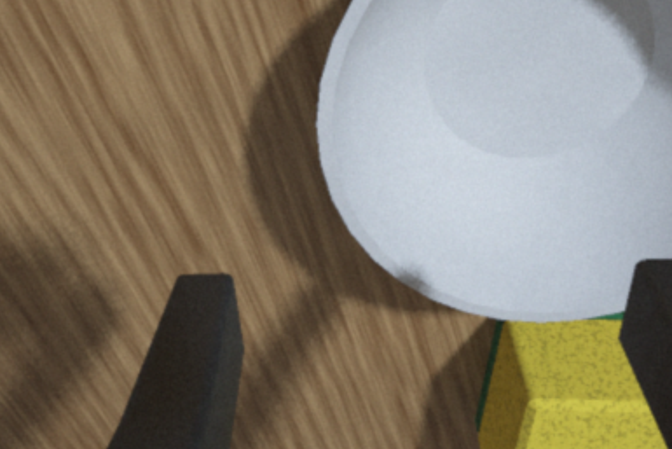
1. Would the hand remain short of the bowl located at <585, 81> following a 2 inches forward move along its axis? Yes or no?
Yes
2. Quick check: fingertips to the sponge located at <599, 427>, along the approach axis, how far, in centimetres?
4.7 centimetres
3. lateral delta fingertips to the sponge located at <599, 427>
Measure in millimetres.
Right: 55 millimetres
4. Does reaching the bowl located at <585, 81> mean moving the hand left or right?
Right
